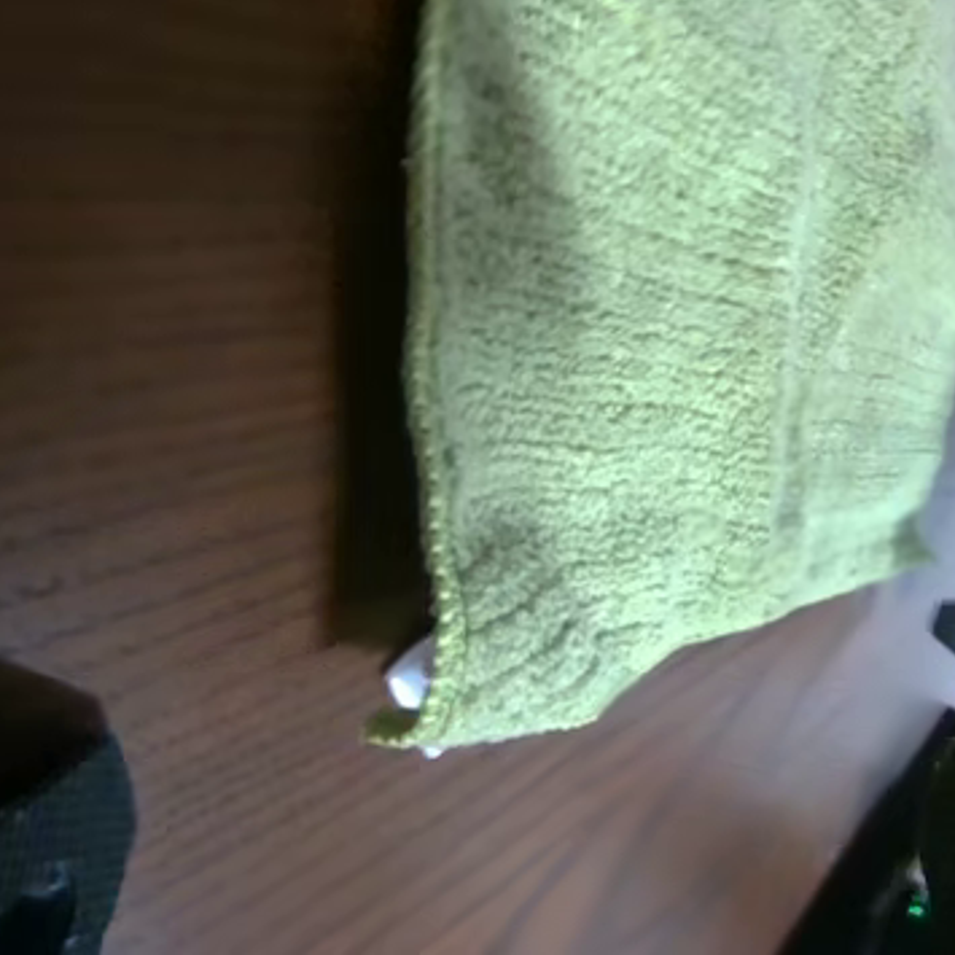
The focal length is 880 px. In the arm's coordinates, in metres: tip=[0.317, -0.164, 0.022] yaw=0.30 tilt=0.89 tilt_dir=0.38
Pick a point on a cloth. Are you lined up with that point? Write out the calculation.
Cloth: at (730, 162)
Where the gripper would land, going straight down: (299, 659)
Gap right in the image ≈ 0.096 m
Gap up in the image ≈ 0.059 m
Image right, in the arm's axes = (cos(yaw), sin(yaw)) = (cos(0.30), sin(0.30)) = (0.955, 0.296)
Image up, in the arm's axes = (-sin(yaw), cos(yaw)) = (-0.296, 0.955)
Move = gap right * image right + gap up * image up = 0.096 * (0.955, 0.296) + 0.059 * (-0.296, 0.955) = (0.074, 0.085) m
Goal = tip + move = (0.317, -0.164) + (0.074, 0.085) = (0.391, -0.079) m
Distance to move = sqrt(0.074^2 + 0.085^2) = 0.113 m
Lined up (within 0.02 m)? 0.113 >= 0.02, so no
